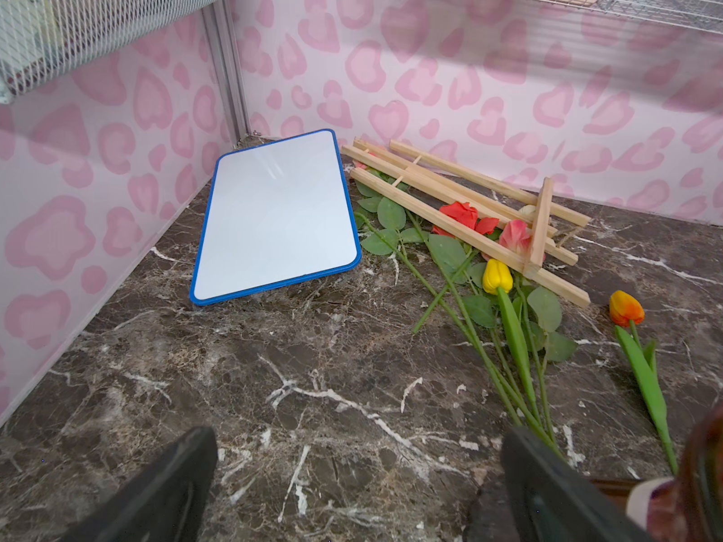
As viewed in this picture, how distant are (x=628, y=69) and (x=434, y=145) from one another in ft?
0.950

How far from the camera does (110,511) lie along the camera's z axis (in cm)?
6.1

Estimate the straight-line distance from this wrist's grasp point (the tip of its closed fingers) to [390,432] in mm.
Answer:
221

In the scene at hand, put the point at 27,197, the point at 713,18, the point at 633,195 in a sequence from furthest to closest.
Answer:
1. the point at 633,195
2. the point at 713,18
3. the point at 27,197

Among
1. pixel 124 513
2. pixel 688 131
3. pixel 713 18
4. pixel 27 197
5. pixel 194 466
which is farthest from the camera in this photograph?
pixel 688 131

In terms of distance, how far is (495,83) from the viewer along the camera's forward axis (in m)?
0.492

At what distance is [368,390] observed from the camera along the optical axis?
0.315m

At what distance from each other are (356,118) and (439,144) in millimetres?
163

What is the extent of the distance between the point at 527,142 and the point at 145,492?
2.106 feet

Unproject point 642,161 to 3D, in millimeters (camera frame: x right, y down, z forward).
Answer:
(485, -176, 529)

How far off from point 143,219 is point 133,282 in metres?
0.123

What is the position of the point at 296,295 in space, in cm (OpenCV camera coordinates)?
(-8.2, 2.9, 37.9)

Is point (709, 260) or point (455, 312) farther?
point (709, 260)

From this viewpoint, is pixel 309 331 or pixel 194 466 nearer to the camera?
pixel 194 466

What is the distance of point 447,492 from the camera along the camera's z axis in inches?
10.56

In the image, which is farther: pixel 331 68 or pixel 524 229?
pixel 331 68

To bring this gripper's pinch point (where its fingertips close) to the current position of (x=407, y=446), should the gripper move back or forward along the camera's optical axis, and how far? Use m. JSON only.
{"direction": "forward", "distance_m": 0.192}

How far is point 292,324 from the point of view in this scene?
1.163ft

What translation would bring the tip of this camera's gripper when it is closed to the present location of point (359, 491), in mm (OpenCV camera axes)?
(-1, 128, 167)

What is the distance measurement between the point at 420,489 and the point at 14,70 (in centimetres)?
40.7

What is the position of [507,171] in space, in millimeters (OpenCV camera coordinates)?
(281, -179, 587)

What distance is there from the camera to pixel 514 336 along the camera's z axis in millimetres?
341

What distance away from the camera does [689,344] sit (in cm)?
38.8

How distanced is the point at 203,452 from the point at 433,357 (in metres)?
0.292

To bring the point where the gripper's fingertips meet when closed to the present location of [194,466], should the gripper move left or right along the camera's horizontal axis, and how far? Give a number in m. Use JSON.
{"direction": "left", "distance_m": 0.044}

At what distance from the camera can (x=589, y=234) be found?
0.500 metres

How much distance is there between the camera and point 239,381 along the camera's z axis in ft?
1.013
